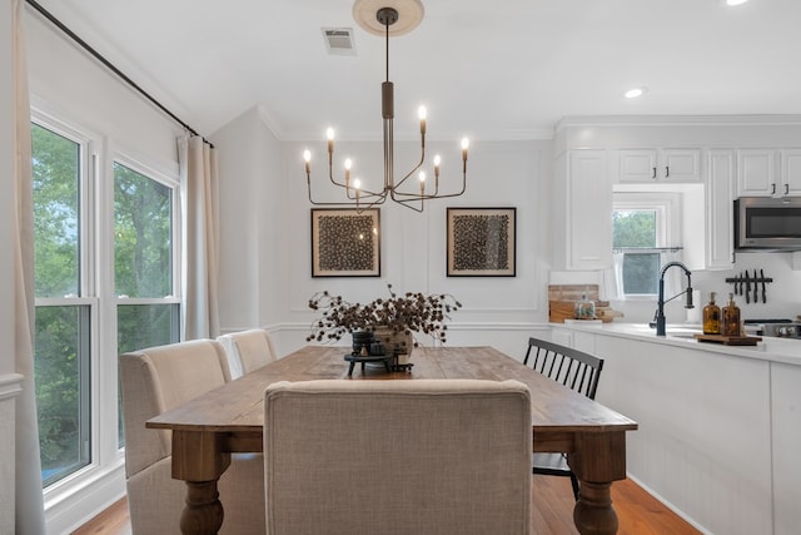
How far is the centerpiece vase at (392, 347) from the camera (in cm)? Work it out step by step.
Edge pixels: (375, 339), (413, 339)
Real size ≈ 16.4 cm
Apparent size = 413 − 375 = 38 px
Focal length ≈ 460 px
Distance from the camera = focal length × real size ÷ apparent size = 460 × 16.4 ÷ 38 = 198.5 cm
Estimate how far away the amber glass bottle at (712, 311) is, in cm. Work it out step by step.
Edge pixels: (712, 292), (712, 335)
Real size ≈ 20.5 cm
Apparent size = 335 − 292 = 43 px
Distance from the camera = focal length × real size ÷ apparent size = 460 × 20.5 ÷ 43 = 219.3 cm
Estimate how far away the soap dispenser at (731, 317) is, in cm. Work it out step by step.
Edge pixels: (730, 293), (731, 336)
Real size ≈ 19.4 cm
Apparent size = √((731 − 730)² + (336 − 293)²) = 43 px
Distance from the camera = focal length × real size ÷ apparent size = 460 × 19.4 ÷ 43 = 207.5 cm
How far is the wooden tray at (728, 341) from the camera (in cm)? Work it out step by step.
Edge pixels: (695, 338), (761, 341)
Real size ≈ 28.9 cm
Apparent size = √((761 − 695)² + (341 − 338)²) = 66 px
Distance from the camera = focal length × real size ÷ apparent size = 460 × 28.9 ÷ 66 = 201.4 cm
